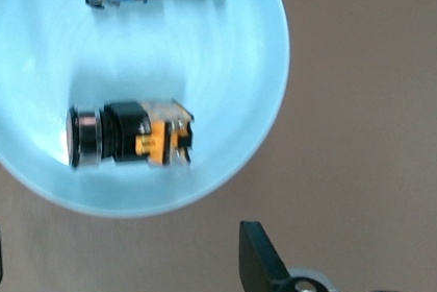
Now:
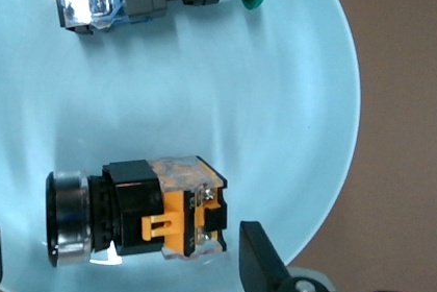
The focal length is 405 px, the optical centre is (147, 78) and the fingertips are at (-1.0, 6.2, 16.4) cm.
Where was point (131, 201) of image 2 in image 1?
[129, 127]
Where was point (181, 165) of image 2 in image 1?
[161, 105]
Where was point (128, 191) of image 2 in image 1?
[127, 120]
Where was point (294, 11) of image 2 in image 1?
[249, 0]
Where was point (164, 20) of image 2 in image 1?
[156, 1]
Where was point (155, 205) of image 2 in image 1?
[145, 131]
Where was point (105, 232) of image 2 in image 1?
[111, 146]
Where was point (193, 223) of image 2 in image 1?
[169, 144]
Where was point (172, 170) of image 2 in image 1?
[155, 108]
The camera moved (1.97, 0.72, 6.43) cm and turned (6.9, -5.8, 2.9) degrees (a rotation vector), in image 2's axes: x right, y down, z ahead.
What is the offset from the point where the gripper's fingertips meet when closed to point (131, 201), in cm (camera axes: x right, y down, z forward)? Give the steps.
Match in image 1: (129, 127)
Lens distortion: small
Corrected for the turn = (129, 127) rotated by (-6.9, 5.8, -2.9) degrees = (174, 177)
Shift in x = 174 - 131 = 43 px
Pixels from centre = 174 - 147 = 27 px
Depth = (focal length × move right - pixels from centre × move ahead) / shift = (405 × 1.97 - 27 × 6.43) / 43 = (797.85 - 173.61) / 43 = 624.24 / 43 = 14.5 cm
Right of the camera = (x - centre x) × depth / focal length = (131 - 147) × 14.5 / 405 = -0.6 cm
Down from the camera = (y - centre y) × depth / focal length = (201 - 78) × 14.5 / 405 = 4.4 cm
From the fingertips = (right, down, depth) - fingertips = (-0.6, 4.4, 14.5) - (-1.0, 6.2, 16.4) = (0.4, -1.8, -1.9) cm
Between the fingers? no
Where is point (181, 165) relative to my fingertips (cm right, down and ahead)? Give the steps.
Match in image 1: (161, 105)
Lens distortion: small
Corrected for the turn = (161, 105) rotated by (-6.9, 5.8, -2.9) degrees = (206, 153)
Shift in x = 206 - 181 = 25 px
Pixels from centre = 206 - 147 = 59 px
Depth = (focal length × move right - pixels from centre × move ahead) / shift = (405 × 1.97 - 59 × 6.43) / 25 = (797.85 - 379.37) / 25 = 418.48 / 25 = 16.7 cm
Right of the camera = (x - centre x) × depth / focal length = (181 - 147) × 16.7 / 405 = 1.4 cm
Down from the camera = (y - centre y) × depth / focal length = (165 - 78) × 16.7 / 405 = 3.6 cm
From the fingertips = (right, down, depth) - fingertips = (1.4, 3.6, 16.7) - (-1.0, 6.2, 16.4) = (2.4, -2.6, 0.3) cm
Between the fingers? no
